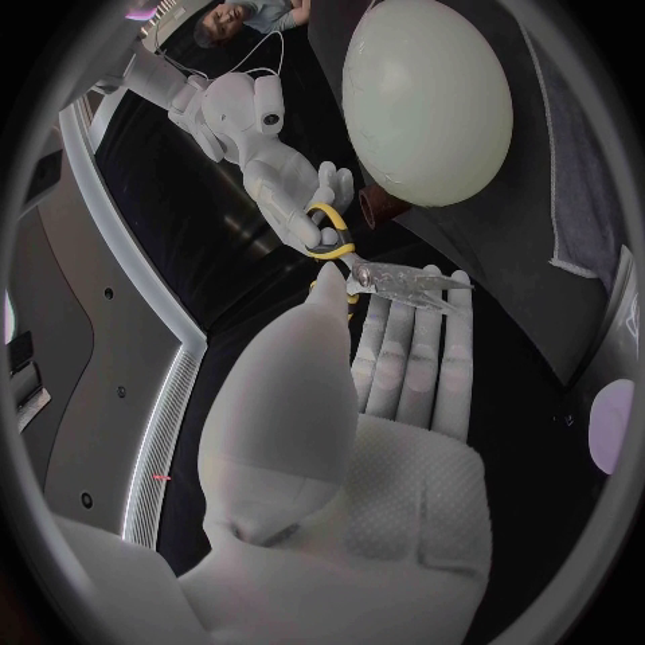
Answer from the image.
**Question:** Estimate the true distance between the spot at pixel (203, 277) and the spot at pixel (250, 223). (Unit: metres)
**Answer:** 0.571

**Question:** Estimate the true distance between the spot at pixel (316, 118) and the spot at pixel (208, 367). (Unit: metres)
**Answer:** 1.603

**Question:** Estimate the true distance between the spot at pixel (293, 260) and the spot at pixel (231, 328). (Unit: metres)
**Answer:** 0.720

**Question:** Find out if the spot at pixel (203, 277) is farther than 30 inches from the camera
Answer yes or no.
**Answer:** Yes.

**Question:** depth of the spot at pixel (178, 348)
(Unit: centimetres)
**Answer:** 125.6

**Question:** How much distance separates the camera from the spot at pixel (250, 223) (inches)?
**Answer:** 44.2

